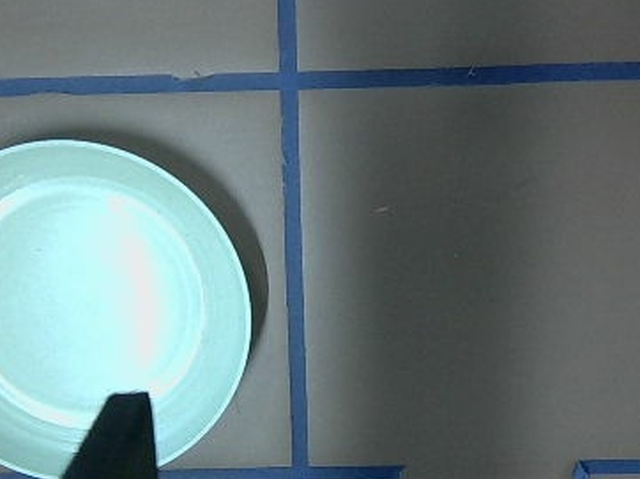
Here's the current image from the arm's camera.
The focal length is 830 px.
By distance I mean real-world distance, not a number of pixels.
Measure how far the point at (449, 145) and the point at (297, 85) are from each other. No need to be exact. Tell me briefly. Just about 90 millimeters.
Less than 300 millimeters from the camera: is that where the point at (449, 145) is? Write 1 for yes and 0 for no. 0
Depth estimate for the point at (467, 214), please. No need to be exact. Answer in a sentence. That's 465 millimeters.
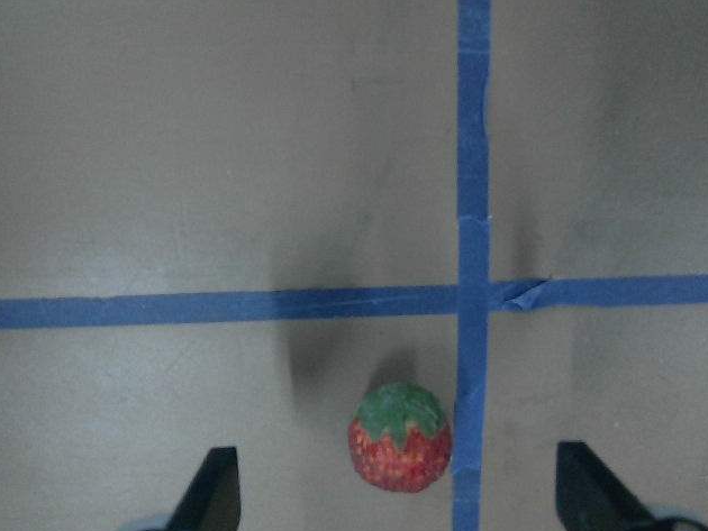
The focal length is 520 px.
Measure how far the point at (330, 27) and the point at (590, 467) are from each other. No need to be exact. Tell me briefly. Just about 138 millimeters.
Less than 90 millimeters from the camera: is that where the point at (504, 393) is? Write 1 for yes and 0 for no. 0
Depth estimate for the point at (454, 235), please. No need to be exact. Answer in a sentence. That's 165 millimeters.
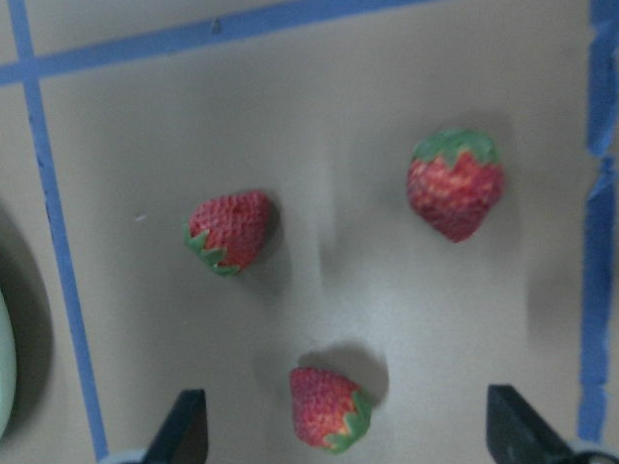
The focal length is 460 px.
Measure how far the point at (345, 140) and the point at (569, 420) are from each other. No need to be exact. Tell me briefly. Just about 139 millimeters.
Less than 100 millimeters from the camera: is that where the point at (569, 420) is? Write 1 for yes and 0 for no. 0
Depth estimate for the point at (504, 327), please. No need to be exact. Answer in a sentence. That's 177 millimeters.
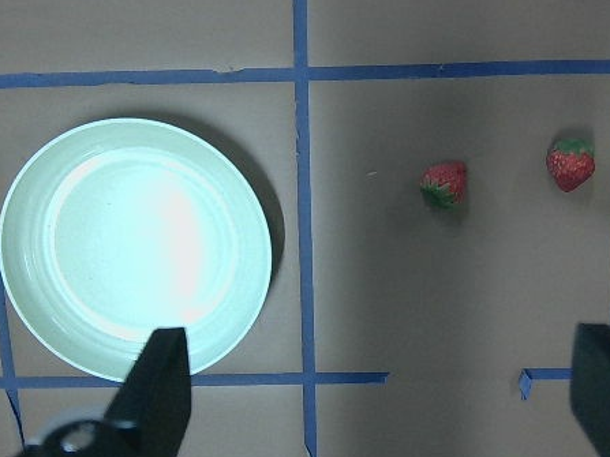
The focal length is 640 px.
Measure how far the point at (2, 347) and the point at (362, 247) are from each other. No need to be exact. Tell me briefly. Just about 293 millimeters.
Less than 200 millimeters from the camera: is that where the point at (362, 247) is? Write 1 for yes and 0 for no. 0
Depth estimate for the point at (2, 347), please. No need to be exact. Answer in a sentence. That's 516 millimeters.
